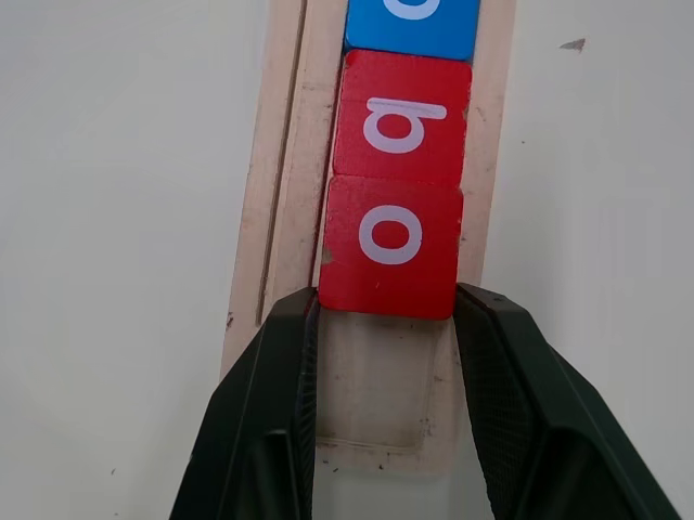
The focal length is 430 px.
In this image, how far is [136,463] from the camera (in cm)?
12.5

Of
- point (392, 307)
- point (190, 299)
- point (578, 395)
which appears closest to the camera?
point (578, 395)

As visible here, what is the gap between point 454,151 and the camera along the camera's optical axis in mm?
98

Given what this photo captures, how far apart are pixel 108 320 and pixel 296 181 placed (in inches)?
2.73

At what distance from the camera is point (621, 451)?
2.28 inches

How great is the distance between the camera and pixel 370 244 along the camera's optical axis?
0.303ft

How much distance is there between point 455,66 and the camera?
0.103 meters

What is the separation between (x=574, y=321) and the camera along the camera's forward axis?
0.421 ft

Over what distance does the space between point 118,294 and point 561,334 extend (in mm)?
132

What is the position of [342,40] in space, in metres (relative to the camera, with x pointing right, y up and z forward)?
(0.000, 0.059, 0.113)

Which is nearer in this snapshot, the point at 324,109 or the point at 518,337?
the point at 518,337

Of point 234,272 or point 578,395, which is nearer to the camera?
point 578,395

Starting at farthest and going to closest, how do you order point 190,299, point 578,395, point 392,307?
point 190,299 → point 392,307 → point 578,395

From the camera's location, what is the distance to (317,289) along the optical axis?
0.314 feet

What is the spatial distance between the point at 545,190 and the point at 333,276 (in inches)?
2.92

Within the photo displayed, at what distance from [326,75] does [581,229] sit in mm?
87

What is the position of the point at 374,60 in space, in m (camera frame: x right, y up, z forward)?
(0.008, 0.046, 0.098)

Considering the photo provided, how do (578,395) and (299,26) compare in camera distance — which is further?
(299,26)

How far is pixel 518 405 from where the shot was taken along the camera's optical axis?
0.207ft

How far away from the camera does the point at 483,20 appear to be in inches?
4.64

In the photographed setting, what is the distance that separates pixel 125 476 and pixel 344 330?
85 mm

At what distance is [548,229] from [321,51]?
8.2cm

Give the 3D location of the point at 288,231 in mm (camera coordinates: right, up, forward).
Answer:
(-14, 8, 113)
